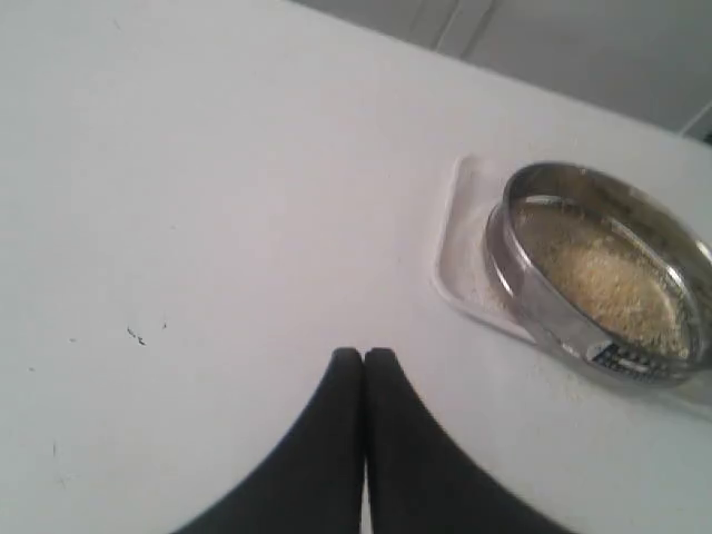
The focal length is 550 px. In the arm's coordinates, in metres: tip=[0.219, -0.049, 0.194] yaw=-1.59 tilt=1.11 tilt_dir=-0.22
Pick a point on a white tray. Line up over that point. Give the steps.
White tray: pixel (455, 238)
Spot straight below the gripper: below the image
Gap right in the image ≈ 0.165 m
Gap up in the image ≈ 0.250 m
Image right, in the arm's axes = (cos(yaw), sin(yaw)) = (cos(-1.59), sin(-1.59)) = (-0.019, -1.000)
Image up, in the arm's axes = (-sin(yaw), cos(yaw)) = (1.000, -0.019)
Move = gap right * image right + gap up * image up = 0.165 * (-0.019, -1.000) + 0.250 * (1.000, -0.019) = (0.247, -0.170) m
Goal = tip + move = (0.219, -0.049) + (0.247, -0.170) = (0.466, -0.219) m
Length of the move = sqrt(0.247^2 + (-0.170)^2) = 0.300 m
Already lined up (within 0.02 m)? 0.300 >= 0.02, so no
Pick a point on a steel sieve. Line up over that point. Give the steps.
Steel sieve: pixel (601, 273)
Spot straight below the gripper: below the image
Gap right in the image ≈ 0.281 m
Gap up in the image ≈ 0.224 m
Image right, in the arm's axes = (cos(yaw), sin(yaw)) = (cos(-1.59), sin(-1.59)) = (-0.019, -1.000)
Image up, in the arm's axes = (-sin(yaw), cos(yaw)) = (1.000, -0.019)
Move = gap right * image right + gap up * image up = 0.281 * (-0.019, -1.000) + 0.224 * (1.000, -0.019) = (0.219, -0.285) m
Goal = tip + move = (0.219, -0.049) + (0.219, -0.285) = (0.438, -0.334) m
Length of the move = sqrt(0.219^2 + (-0.285)^2) = 0.359 m
Already lined up (within 0.02 m)? 0.359 >= 0.02, so no
